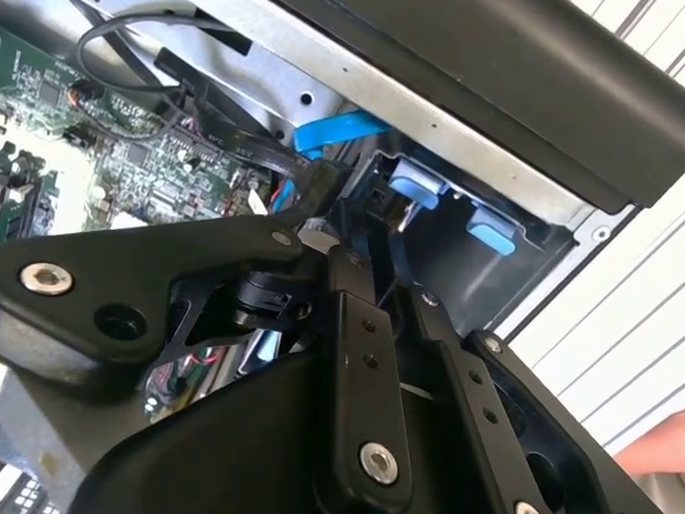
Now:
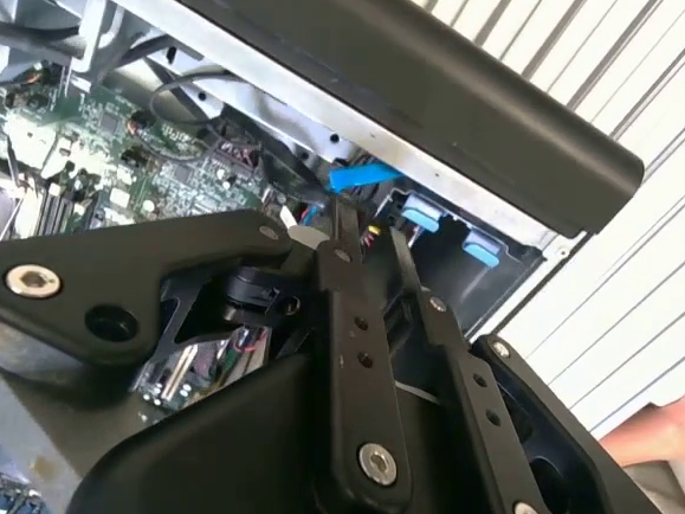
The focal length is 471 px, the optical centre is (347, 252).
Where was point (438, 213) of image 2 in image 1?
[437, 186]
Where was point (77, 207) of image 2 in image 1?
[13, 194]
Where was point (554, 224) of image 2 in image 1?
[591, 196]
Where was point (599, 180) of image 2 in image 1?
[655, 133]
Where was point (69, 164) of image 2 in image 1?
[8, 145]
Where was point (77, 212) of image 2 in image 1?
[13, 199]
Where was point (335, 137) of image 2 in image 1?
[307, 98]
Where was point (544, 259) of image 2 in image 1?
[576, 244]
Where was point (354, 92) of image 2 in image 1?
[318, 6]
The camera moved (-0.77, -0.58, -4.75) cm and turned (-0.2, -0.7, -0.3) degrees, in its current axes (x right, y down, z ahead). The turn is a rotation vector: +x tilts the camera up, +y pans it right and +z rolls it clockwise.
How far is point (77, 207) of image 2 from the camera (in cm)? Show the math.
Same point in image 1: (13, 194)
Lens distortion: small
Corrected for the turn = (13, 194) rotated by (0.2, 0.7, 0.3) degrees = (22, 191)
Shift in x = 22 − 77 = -55 px
Pixels from centre = 22 − 347 = -325 px
Depth = (focal length × move right − pixels from centre × move ahead) / shift = (471 × (-0.77) − (-325) × (-4.75)) / (-55) = (-362.67 − 1543.75) / (-55) = -1906.42 / (-55) = 34.7 cm
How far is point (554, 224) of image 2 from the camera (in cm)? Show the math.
Same point in image 1: (591, 196)
Lens distortion: small
Corrected for the turn = (591, 196) rotated by (0.2, 0.7, 0.3) degrees = (599, 195)
Shift in x = 599 − 554 = 45 px
Pixels from centre = 599 − 347 = 252 px
Depth = (focal length × move right − pixels from centre × move ahead) / shift = (471 × (-0.77) − 252 × (-4.75)) / 45 = (-362.67 − (-1197)) / 45 = 834.33 / 45 = 18.5 cm
